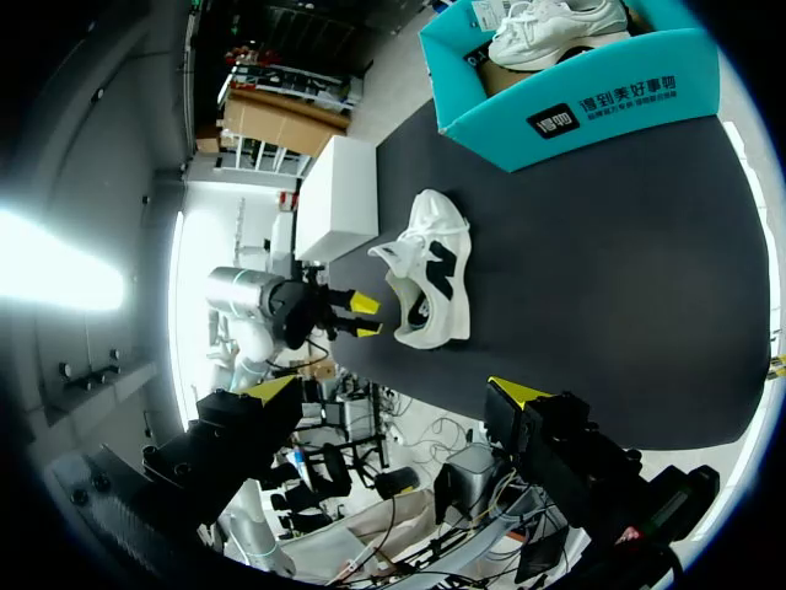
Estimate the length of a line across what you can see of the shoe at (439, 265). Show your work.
True span ≈ 14.3 cm
Edge pixels: (388, 282), (468, 257)
Apparent span = √((468 - 388)² + (282 - 257)²) = 84 px
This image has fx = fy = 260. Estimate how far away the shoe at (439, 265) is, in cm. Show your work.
Depth = focal length × true span / apparent span = 260 × 14.3 / 84 = 44.3 cm
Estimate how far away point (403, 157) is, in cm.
60.5
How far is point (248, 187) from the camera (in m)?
4.12
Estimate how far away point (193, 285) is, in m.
3.58
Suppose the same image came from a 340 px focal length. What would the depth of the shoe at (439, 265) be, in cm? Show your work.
Depth = focal length × true span / apparent span = 340 × 14.3 / 84 = 57.9 cm
